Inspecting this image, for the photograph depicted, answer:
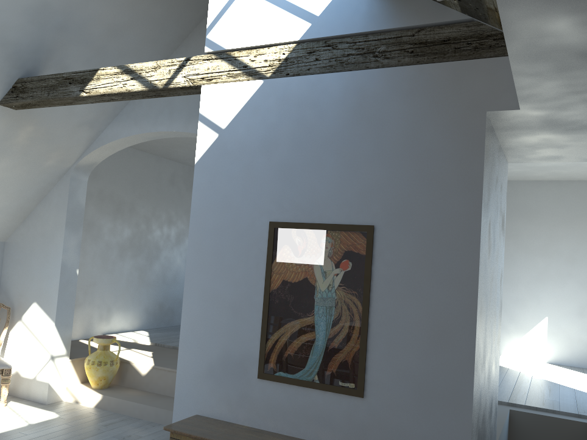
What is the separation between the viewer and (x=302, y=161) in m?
3.60

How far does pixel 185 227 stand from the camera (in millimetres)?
9973

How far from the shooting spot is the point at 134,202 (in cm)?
877

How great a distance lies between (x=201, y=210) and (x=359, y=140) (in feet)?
4.16

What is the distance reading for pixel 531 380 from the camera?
7.00m

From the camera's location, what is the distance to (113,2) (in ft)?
16.2

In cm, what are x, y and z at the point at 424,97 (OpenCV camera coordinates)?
(80, -74, 328)

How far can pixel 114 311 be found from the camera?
332 inches

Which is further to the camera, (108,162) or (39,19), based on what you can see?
(108,162)

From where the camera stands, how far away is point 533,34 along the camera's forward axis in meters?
2.09

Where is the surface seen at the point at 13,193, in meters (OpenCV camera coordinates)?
(-3.19, -0.30, 6.15)

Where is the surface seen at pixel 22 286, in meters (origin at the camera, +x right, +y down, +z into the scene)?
(-3.27, 0.80, 6.52)

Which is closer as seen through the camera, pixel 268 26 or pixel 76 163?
pixel 268 26

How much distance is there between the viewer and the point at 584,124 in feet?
10.6

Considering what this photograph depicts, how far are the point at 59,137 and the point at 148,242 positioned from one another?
3456 mm

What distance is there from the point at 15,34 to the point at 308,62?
2.72 meters

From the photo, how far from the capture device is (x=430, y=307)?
3.14m

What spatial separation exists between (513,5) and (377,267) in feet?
5.84

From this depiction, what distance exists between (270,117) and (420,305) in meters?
1.63

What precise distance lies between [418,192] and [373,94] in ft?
2.31

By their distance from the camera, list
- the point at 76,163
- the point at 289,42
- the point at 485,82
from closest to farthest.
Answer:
the point at 485,82, the point at 289,42, the point at 76,163

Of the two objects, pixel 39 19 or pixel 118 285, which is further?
pixel 118 285

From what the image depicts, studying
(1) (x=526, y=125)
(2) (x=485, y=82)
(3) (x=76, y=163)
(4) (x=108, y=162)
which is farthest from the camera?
(4) (x=108, y=162)
